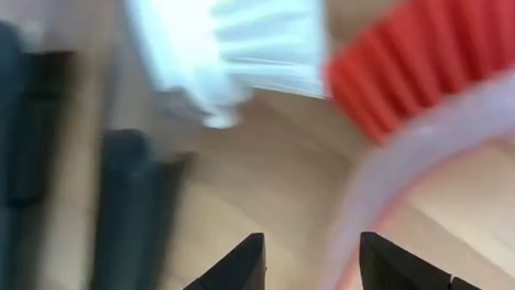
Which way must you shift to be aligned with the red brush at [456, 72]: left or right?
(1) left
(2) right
(2) right
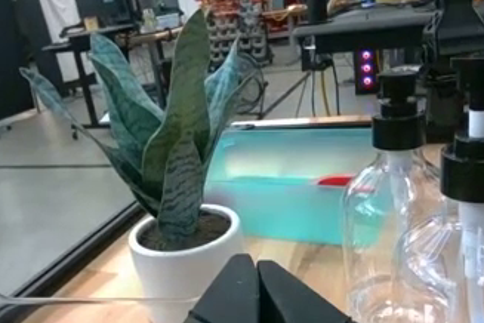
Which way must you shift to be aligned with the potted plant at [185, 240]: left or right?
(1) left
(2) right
(1) left
